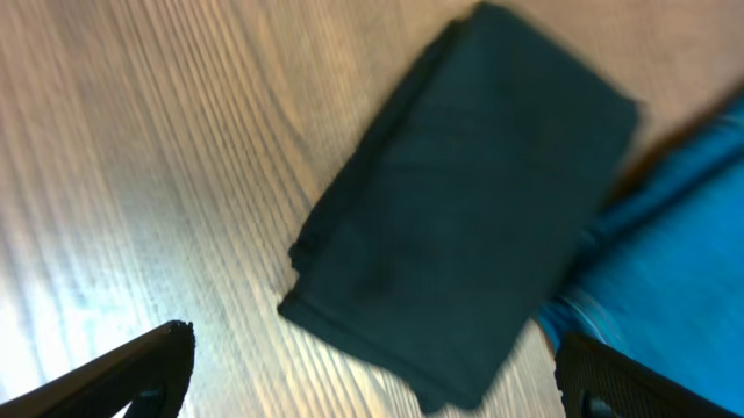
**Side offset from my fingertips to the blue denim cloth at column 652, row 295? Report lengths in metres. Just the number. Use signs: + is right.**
+0.170

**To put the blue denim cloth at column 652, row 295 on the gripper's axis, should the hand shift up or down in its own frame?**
down

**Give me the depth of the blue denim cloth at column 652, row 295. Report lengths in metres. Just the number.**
0.227

